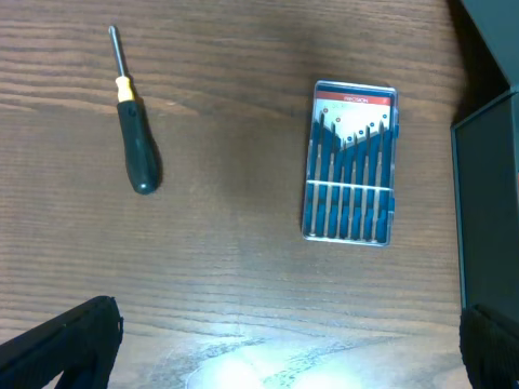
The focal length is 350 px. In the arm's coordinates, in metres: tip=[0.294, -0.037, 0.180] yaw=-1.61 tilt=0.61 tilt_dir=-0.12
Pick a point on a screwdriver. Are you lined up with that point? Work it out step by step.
Screwdriver: pixel (141, 147)
Going straight down, the gripper lands at: (278, 271)
Gap right in the picture ≈ -0.109 m
Gap up in the picture ≈ 0.095 m
Picture right, in the arm's axes = (cos(yaw), sin(yaw)) = (cos(-1.61), sin(-1.61)) = (-0.039, -0.999)
Picture up, in the arm's axes = (-sin(yaw), cos(yaw)) = (0.999, -0.039)
Move = gap right × picture right + gap up × picture up = -0.109 × (-0.039, -0.999) + 0.095 × (0.999, -0.039) = (0.099, 0.105) m
New position = tip + move = (0.294, -0.037) + (0.099, 0.105) = (0.393, 0.068) m
Length of the move = √(0.099² + 0.105²) = 0.144 m
Lined up (within 0.02 m)? 0.144 ≥ 0.02, so no
